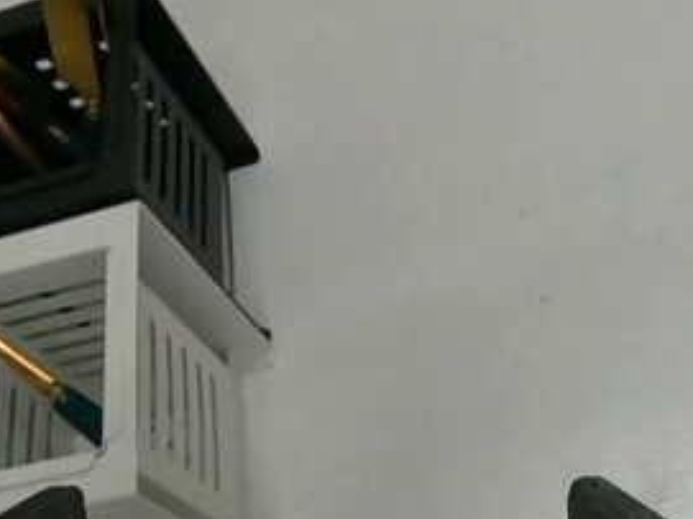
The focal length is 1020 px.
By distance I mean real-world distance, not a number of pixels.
Going straight from pixel [303, 236] to pixel [655, 37] covers 186 millimeters.
The range from the camera to pixel [303, 236] is 480 millimeters.
Of pixel [451, 262] and pixel [333, 1], nearest the camera position is pixel [451, 262].
The z-distance from the camera to pixel [343, 499] is 410 millimeters.
Straight-line distance, pixel [228, 361] to pixel [594, 14]: 237 millimeters.
The depth of pixel [594, 14] is 490 millimeters.
